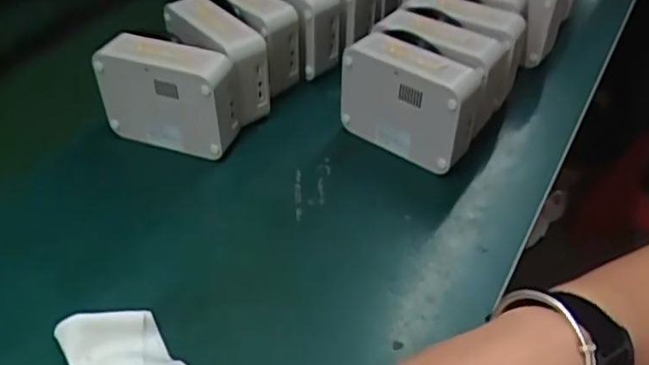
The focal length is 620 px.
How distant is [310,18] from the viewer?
2.018 feet

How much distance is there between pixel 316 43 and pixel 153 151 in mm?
199

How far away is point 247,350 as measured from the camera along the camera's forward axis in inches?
19.05

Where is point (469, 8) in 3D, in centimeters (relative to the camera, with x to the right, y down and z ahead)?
(14.6, -17.4, 62.7)

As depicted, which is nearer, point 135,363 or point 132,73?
point 135,363

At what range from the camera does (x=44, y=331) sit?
1.522ft

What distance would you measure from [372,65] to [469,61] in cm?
8.6

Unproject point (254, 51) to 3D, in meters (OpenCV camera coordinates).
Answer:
(-0.066, -0.124, 0.591)

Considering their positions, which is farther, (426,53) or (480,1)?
(480,1)

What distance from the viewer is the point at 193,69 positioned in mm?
551

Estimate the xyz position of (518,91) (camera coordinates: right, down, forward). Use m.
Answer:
(0.209, -0.097, 0.670)

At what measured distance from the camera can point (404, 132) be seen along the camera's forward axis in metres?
0.57

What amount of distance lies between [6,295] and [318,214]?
258 millimetres

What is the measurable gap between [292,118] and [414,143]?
140 mm

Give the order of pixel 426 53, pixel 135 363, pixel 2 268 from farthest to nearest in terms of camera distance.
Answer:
pixel 426 53
pixel 2 268
pixel 135 363

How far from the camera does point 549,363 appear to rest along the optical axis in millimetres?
280

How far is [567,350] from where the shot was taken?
283mm

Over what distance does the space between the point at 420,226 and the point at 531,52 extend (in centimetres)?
24.5

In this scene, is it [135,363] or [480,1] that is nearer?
[135,363]

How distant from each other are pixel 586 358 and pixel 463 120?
0.29 meters

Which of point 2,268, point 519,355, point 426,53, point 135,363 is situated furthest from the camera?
point 426,53

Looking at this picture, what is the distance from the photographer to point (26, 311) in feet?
1.54

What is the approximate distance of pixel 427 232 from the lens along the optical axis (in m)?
0.56
